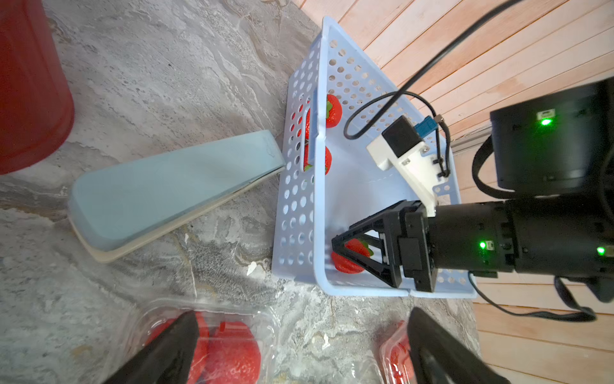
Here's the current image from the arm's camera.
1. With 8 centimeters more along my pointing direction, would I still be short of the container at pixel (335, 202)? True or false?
true
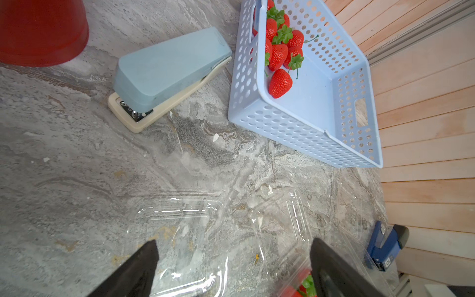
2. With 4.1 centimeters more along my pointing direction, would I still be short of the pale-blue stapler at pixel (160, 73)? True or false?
true
